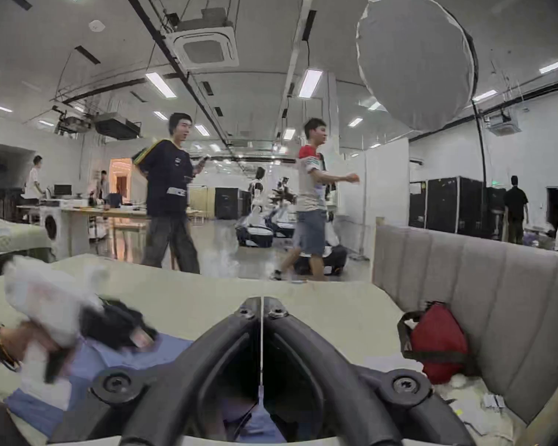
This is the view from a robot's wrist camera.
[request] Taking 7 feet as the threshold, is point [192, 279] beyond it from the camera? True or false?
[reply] false
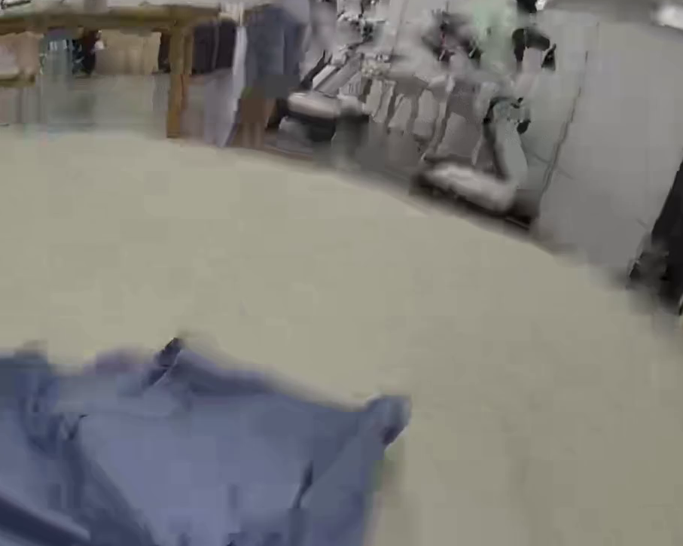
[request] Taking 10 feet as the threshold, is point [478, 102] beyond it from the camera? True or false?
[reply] false
